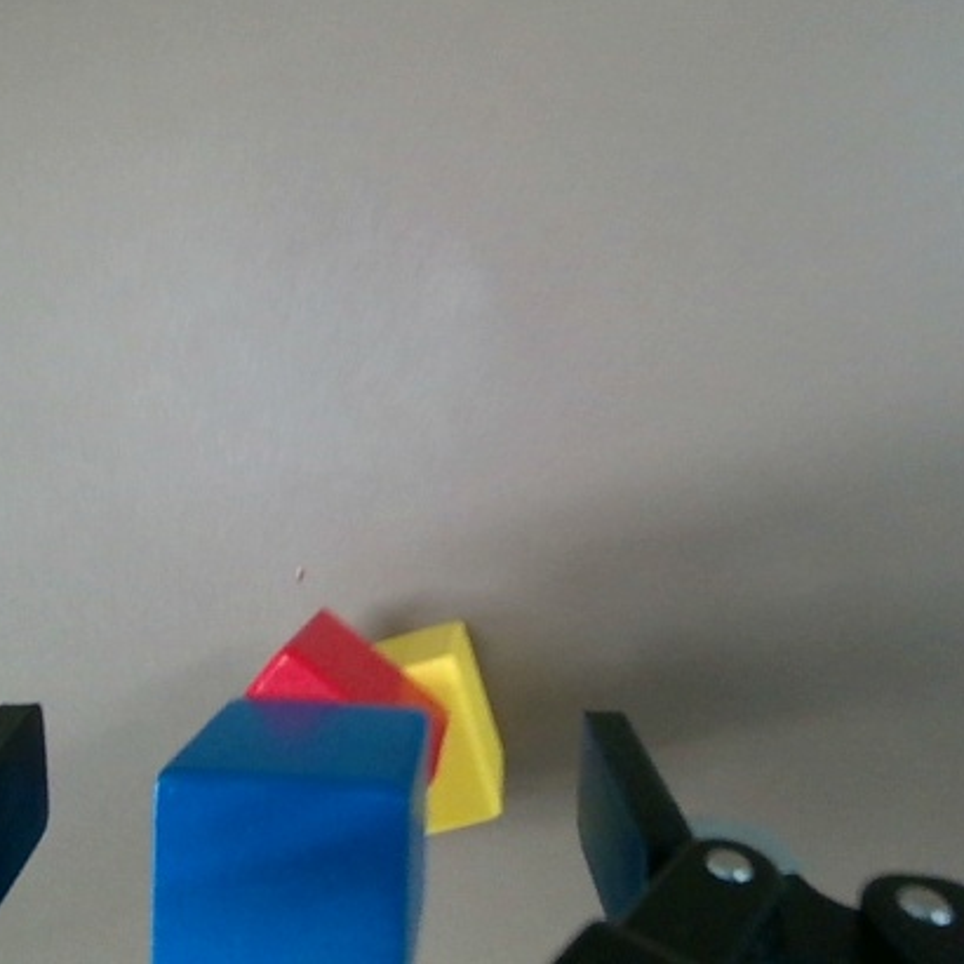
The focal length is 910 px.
(1) Test item: indicate whether the yellow block at pixel 459,725 is located left or right of the gripper.
Solution: right
(2) The blue block at pixel 295,835: lateral and vertical shift needed to align the TCP? No need to be exact.
Solution: left: 0 cm; down: 1 cm
(3) How long is a straight line from the fingertips to the red block at pixel 332,673? No need to be exact.
Solution: 7 cm
(4) Along the approach axis, how far is the yellow block at pixel 459,725 ahead of the jaws? No need to be exact.
Solution: 10 cm
